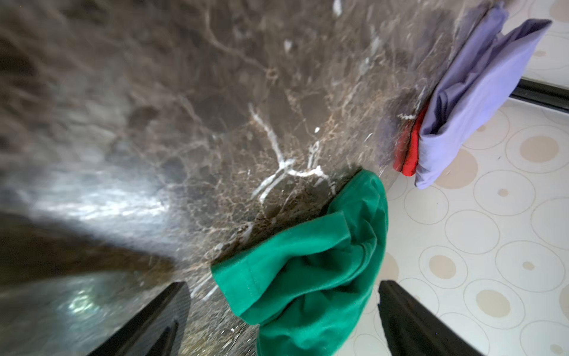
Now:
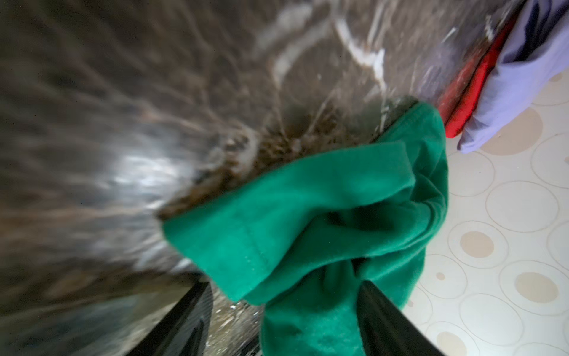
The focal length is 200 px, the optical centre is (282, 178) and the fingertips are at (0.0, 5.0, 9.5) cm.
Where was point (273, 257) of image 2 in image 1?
[263, 285]
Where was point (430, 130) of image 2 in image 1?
[368, 190]
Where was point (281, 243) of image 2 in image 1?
[267, 276]
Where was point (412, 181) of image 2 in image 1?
[347, 235]
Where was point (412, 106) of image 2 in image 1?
[356, 173]
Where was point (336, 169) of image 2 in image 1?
[299, 235]
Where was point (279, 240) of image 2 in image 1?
[266, 274]
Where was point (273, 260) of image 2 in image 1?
[262, 287]
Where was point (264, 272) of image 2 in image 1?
[257, 295]
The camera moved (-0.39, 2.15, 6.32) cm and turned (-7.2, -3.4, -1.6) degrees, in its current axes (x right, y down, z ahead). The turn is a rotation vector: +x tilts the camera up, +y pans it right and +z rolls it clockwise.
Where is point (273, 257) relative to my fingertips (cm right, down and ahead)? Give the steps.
In image 1: (263, 285)
Lens distortion: small
With the camera's turn undone = (263, 285) rotated by (7.2, 3.4, 1.6) degrees = (273, 254)
Disparity in y = 254 - 257 = -3 px, too small to triangulate
Estimated depth: about 8.4 cm
Right of the camera: about -0.4 cm
Down from the camera: about 3.1 cm
From the fingertips = (right, down, depth) - fingertips = (-0.4, 3.1, 8.4) - (0.0, 5.0, 9.5) = (-0.4, -1.9, -1.1) cm
Is that point where the fingertips would close? no
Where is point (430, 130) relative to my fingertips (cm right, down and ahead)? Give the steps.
In image 1: (368, 190)
Lens distortion: small
With the camera's turn undone = (368, 190) rotated by (7.2, 3.4, 1.6) degrees = (382, 167)
Disparity in x = 382 - 430 = -48 px
Pixels from centre = 382 - 282 = 100 px
Depth = (focal length * move right - pixels from centre * move ahead) / disparity = (200 * (-0.39) - 100 * 6.32) / (-48) = (-78 - 632) / (-48) = -710 / (-48) = 14.8 cm
Right of the camera: about 11.0 cm
Down from the camera: about -3.4 cm
From the fingertips = (right, down, depth) - fingertips = (11.0, -3.4, 14.8) - (0.0, 5.0, 9.5) = (11.0, -8.4, 5.3) cm
Is that point where the fingertips would close? no
